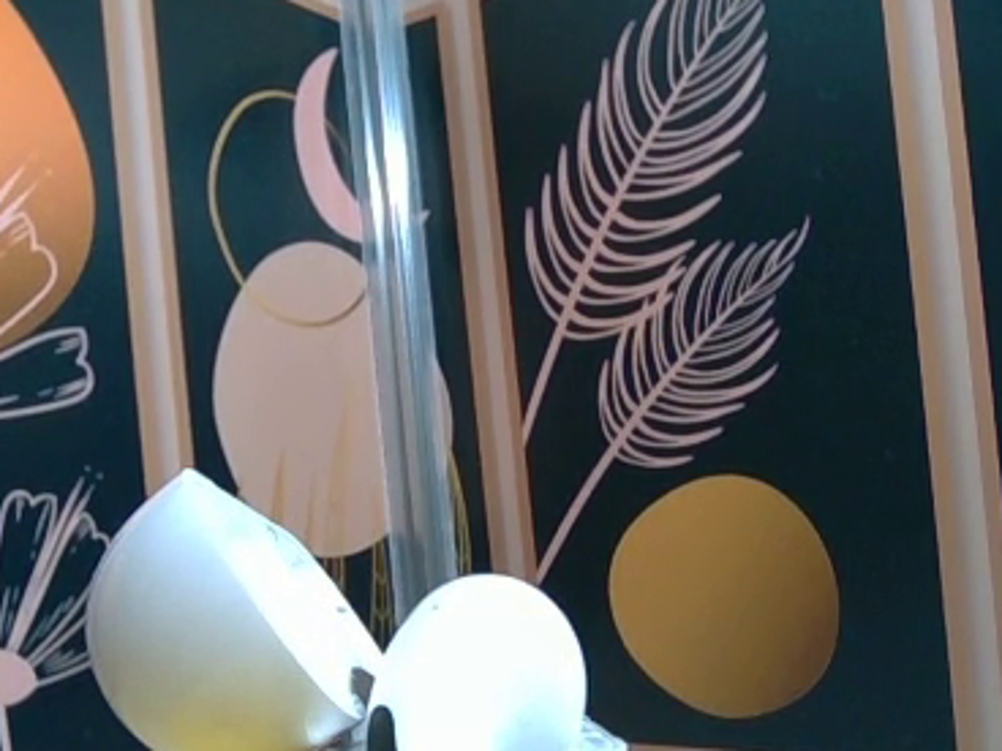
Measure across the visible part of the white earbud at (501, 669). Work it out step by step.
True size ≈ 1.4 cm
Endpoints: (379, 669), (584, 669)
Apparent size = 584 - 379 = 205 px
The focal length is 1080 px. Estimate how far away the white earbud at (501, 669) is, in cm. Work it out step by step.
Distance = focal length × true size / apparent size = 1080 × 1.4 / 205 = 7.4 cm
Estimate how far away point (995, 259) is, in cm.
68.6
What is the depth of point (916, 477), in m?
0.718
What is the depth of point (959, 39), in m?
0.690
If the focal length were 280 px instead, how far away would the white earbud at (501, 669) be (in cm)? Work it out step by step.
Distance = focal length × true size / apparent size = 280 × 1.4 / 205 = 1.9 cm
